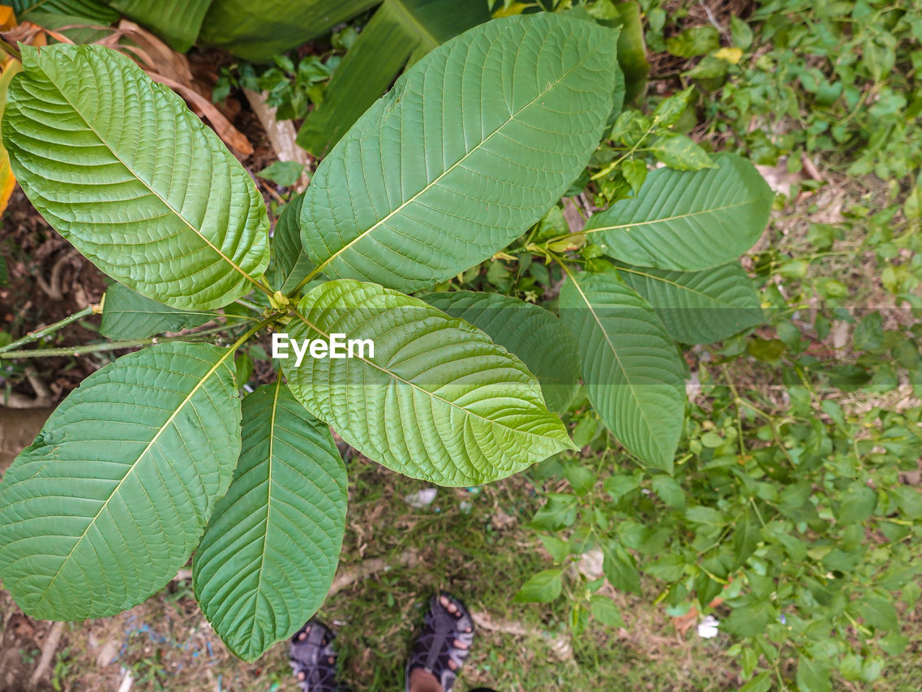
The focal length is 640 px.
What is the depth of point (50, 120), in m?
0.29
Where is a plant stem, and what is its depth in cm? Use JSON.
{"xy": [74, 350], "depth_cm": 38.5}
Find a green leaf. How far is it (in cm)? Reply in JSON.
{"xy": [463, 151], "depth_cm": 32.2}
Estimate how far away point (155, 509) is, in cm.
31.6
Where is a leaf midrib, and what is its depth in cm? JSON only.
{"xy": [456, 162], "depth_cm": 32.2}
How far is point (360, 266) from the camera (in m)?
0.33
